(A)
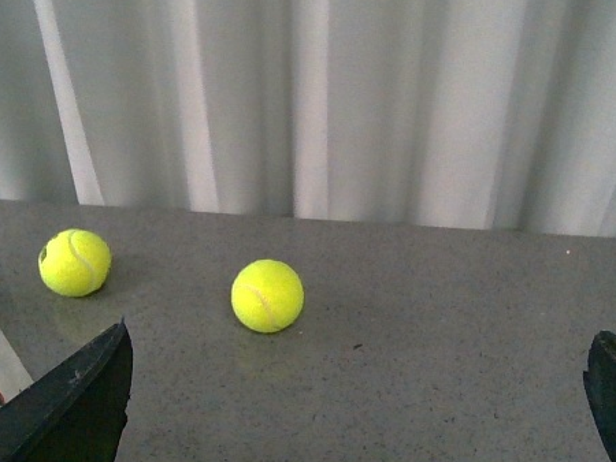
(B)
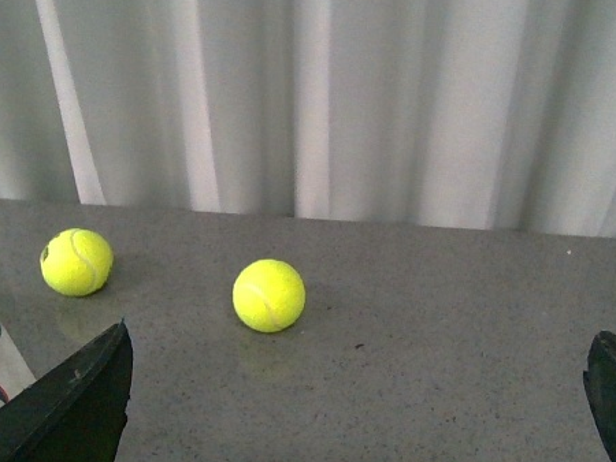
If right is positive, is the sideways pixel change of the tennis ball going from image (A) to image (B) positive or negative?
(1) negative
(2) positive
(1)
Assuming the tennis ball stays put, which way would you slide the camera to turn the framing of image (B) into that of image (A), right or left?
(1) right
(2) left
(2)
